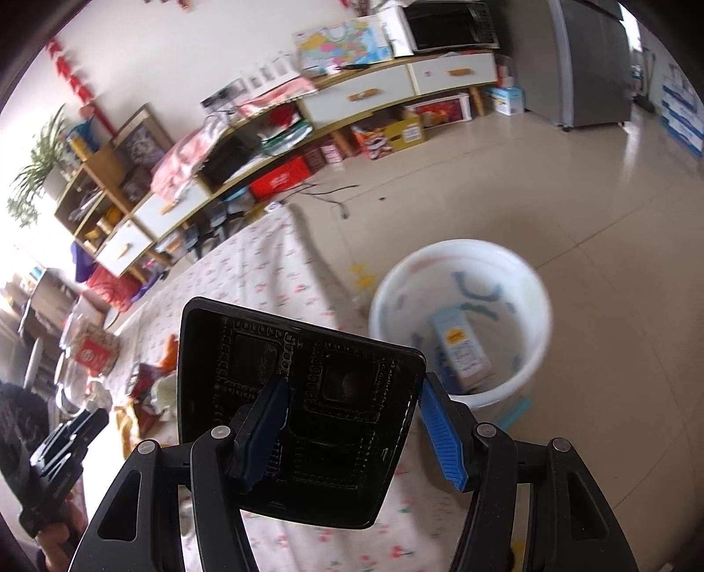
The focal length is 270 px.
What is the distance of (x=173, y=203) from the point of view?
3.094 feet

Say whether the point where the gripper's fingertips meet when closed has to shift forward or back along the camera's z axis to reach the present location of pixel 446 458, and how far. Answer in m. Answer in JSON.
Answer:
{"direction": "back", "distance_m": 0.054}

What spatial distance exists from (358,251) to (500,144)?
31.59 inches

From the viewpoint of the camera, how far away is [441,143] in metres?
0.966

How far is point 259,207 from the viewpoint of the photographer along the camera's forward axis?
44.99 inches

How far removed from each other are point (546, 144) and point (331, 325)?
1211 mm

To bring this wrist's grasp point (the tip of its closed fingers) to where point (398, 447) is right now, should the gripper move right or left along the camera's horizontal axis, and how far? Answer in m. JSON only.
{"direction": "right", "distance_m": 0.020}

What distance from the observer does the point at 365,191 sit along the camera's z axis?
36.58 inches

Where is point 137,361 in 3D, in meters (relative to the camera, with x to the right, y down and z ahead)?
(-0.408, 0.096, 0.386)

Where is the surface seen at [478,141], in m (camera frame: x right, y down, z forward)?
(0.534, -0.724, 0.909)

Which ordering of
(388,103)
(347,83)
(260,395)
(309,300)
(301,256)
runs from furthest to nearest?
(388,103) → (347,83) → (301,256) → (309,300) → (260,395)

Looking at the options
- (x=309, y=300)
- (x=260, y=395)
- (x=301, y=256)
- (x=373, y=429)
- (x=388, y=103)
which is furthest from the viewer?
(x=388, y=103)

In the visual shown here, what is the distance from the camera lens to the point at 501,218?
0.664m

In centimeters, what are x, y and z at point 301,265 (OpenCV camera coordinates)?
(-6.9, -5.8, 35.0)

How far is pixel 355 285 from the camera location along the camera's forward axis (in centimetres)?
71.5

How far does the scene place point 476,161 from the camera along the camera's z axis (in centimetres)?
83.6

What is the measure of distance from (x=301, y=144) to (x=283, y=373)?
3.695ft

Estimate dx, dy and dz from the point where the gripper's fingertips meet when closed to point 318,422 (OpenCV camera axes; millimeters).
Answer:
(-17, 15, -13)

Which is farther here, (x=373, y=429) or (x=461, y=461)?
(x=373, y=429)

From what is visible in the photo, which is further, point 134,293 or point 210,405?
point 134,293

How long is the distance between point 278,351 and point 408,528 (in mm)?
175

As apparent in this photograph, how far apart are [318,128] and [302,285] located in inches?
37.02

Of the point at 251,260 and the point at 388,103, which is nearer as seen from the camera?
the point at 251,260

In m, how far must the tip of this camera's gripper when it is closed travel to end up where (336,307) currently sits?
0.180

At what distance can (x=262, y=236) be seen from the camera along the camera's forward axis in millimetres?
415

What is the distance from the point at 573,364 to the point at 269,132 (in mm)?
1305

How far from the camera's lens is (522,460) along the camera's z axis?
6.2 centimetres
